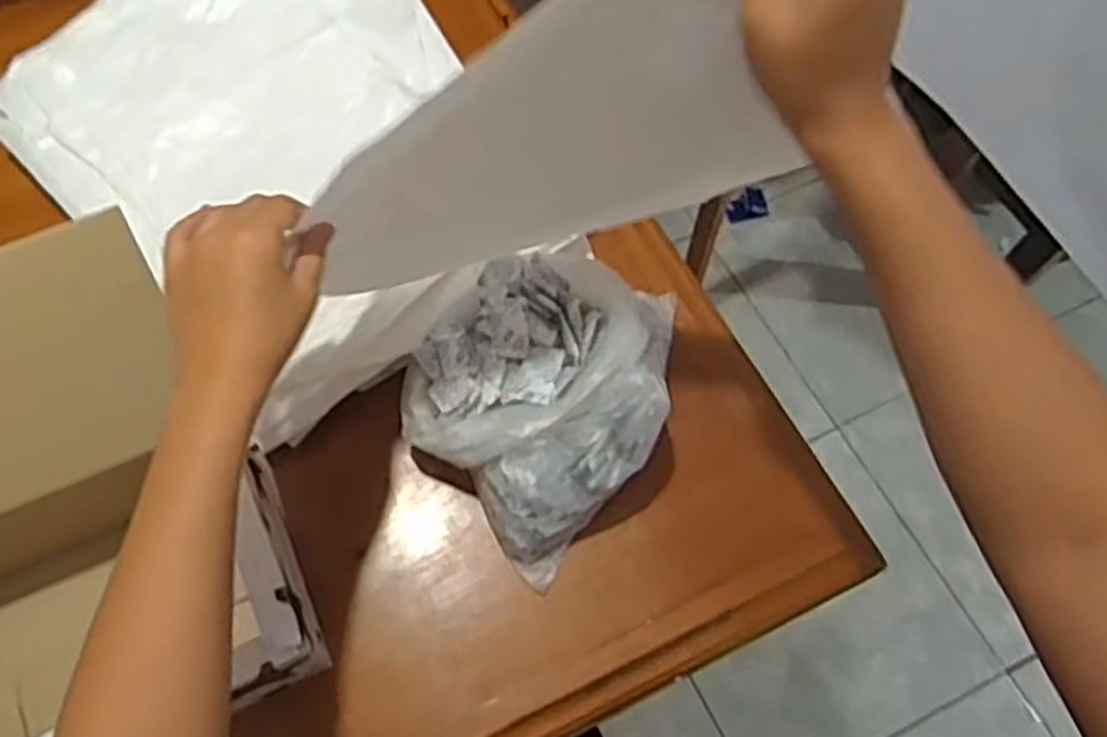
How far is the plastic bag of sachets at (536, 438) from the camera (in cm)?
62.6
